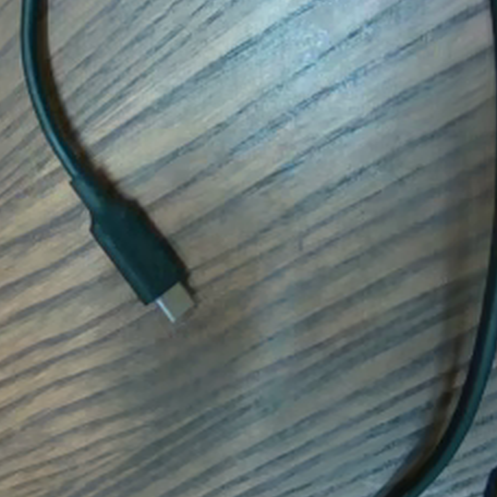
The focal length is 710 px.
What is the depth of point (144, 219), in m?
0.17
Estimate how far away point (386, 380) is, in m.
0.16
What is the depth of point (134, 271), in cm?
16.9
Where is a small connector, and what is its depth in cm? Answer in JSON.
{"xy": [138, 249], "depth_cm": 16.9}
